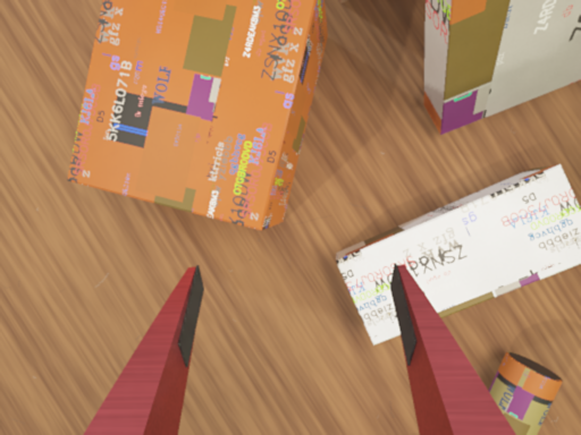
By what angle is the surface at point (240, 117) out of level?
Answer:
0°
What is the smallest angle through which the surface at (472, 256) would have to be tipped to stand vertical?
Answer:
90°
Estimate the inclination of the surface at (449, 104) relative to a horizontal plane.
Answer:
63°
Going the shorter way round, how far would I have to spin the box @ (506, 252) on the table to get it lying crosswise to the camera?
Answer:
24°
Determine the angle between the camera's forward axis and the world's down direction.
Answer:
8°
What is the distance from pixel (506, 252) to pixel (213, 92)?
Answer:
14.7 cm
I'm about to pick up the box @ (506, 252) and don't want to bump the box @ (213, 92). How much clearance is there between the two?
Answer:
3.4 cm
